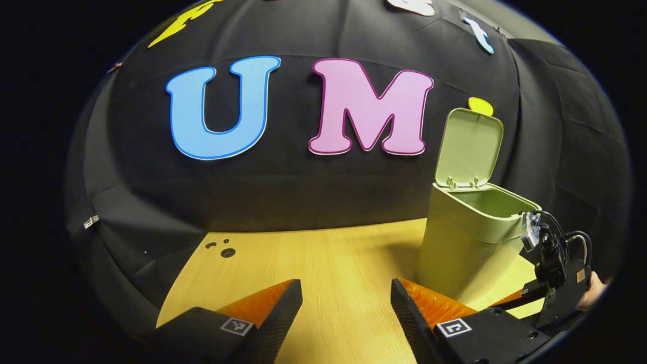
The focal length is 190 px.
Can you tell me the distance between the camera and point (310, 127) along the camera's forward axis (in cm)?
47.5

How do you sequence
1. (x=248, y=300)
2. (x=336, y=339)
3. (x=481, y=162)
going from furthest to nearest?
(x=481, y=162), (x=336, y=339), (x=248, y=300)

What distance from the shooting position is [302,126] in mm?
472

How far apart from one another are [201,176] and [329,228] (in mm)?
475

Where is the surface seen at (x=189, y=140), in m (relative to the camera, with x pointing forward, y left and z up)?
(0.407, 0.360, 0.132)

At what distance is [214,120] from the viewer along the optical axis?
0.410 metres

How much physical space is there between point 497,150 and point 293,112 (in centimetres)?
53.3

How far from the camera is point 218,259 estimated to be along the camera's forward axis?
1.600 ft

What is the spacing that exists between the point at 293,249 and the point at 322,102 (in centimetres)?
48.3

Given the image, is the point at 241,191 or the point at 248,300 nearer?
the point at 248,300

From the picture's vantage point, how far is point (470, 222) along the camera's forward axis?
0.226 m

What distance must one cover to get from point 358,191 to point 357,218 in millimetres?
113

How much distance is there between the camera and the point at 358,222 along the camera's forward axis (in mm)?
631

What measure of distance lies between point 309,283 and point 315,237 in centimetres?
22.0

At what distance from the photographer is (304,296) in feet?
1.202

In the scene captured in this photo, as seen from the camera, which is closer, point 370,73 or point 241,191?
point 370,73

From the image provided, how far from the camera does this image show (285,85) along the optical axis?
420 mm

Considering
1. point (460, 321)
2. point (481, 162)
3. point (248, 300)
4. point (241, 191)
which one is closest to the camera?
point (460, 321)

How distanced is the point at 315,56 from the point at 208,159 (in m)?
0.411

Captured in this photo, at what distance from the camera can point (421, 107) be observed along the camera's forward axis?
1.568ft

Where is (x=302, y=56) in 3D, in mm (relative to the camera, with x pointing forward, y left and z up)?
(397, 68, 372)

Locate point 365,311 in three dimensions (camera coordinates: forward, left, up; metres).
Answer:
(0.313, -0.083, -0.314)
